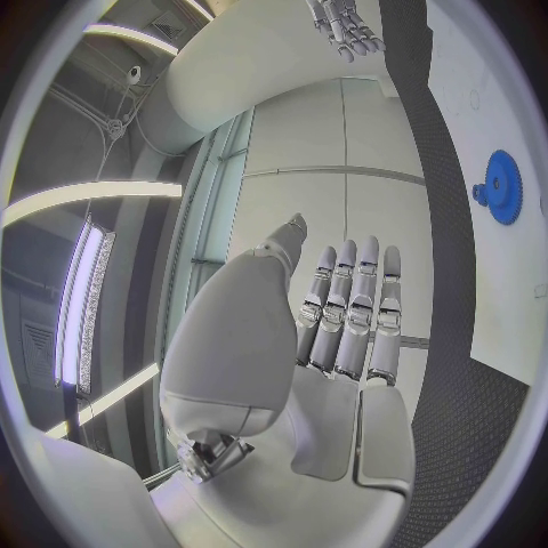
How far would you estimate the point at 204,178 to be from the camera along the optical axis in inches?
70.03

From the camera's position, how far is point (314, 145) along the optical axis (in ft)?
3.43

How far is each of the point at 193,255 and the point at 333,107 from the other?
6.742ft

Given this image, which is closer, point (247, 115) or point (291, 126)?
point (291, 126)

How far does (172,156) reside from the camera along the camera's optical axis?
5.048 feet

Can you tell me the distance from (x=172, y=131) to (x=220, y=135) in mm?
790

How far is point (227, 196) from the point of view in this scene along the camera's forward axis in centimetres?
176.3

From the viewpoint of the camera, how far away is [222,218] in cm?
177.7

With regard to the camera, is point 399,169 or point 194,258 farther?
point 194,258

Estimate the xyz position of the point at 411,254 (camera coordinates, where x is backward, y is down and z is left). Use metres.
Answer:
(-0.739, -0.106, -0.825)

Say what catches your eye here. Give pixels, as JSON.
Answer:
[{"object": "gear", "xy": [501, 185]}]

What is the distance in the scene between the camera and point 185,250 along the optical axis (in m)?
1.75

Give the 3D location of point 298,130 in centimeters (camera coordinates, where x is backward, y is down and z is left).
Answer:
(-110.9, -99.6, -18.6)

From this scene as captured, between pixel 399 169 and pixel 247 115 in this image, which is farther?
pixel 247 115

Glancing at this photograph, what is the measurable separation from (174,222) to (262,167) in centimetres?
110.8

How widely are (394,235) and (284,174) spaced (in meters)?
0.87

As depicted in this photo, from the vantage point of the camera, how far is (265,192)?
118.9cm

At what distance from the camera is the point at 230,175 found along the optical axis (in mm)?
1802
